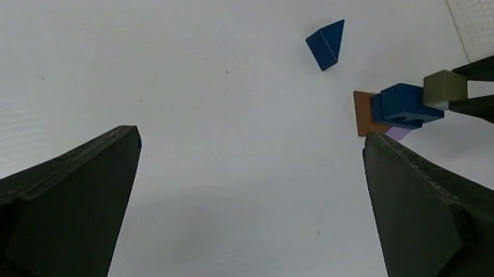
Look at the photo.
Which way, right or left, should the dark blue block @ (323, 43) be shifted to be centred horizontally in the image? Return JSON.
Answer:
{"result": "left"}
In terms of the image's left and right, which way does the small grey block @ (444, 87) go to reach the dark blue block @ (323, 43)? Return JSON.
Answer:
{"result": "left"}
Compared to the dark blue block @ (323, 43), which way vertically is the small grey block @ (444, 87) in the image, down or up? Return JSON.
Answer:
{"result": "down"}
